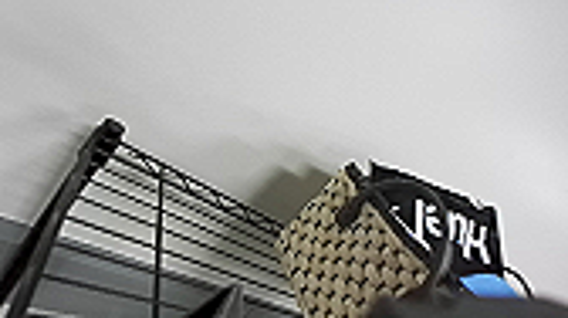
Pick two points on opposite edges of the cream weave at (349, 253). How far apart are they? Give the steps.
Real span ≈ 14.4 cm
Opposite edges: (299, 297), (383, 225)
Apparent span = √((383 - 299)² + (297 - 225)²) = 111 px
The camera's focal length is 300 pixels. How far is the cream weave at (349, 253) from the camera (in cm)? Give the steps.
Depth = focal length × real span / apparent span = 300 × 14.4 / 111 = 38.9 cm
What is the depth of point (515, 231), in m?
0.927
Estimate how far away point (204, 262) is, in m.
0.624
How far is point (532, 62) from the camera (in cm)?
60.5
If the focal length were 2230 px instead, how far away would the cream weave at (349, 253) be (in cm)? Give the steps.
Depth = focal length × real span / apparent span = 2230 × 14.4 / 111 = 289.3 cm
